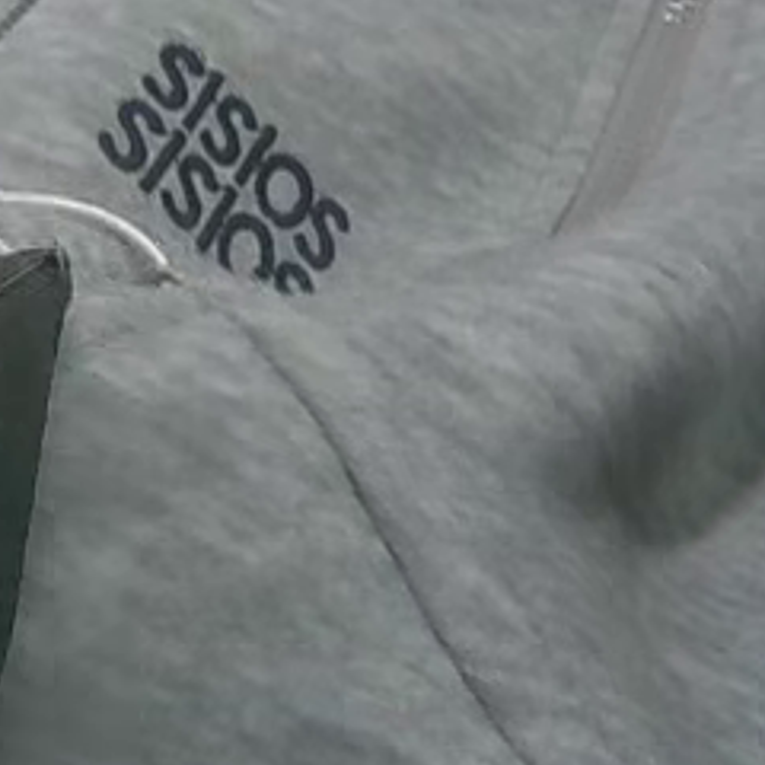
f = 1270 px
Can you estimate how long the dark chest logo is, in inches? Just the number.
1.4
